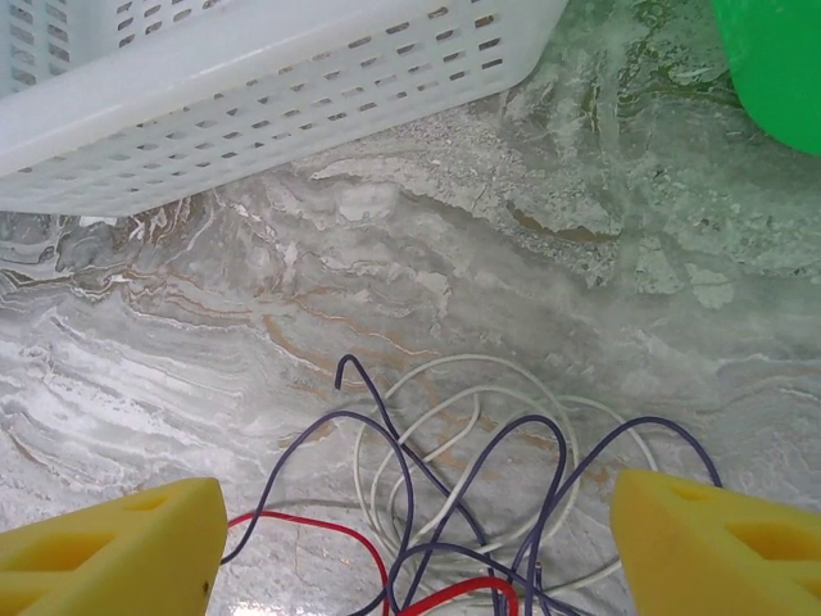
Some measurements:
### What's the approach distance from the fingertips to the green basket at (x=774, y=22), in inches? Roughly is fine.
about 3 inches

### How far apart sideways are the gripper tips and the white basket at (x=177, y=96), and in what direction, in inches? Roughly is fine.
left by 2 inches

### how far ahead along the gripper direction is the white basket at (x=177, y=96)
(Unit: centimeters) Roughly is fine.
about 3 centimeters

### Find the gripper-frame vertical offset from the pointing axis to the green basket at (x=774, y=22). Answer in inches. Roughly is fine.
up by 3 inches

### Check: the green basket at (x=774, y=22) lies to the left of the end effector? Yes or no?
no

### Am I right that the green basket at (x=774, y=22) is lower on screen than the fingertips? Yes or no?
no

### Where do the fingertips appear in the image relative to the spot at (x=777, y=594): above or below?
above

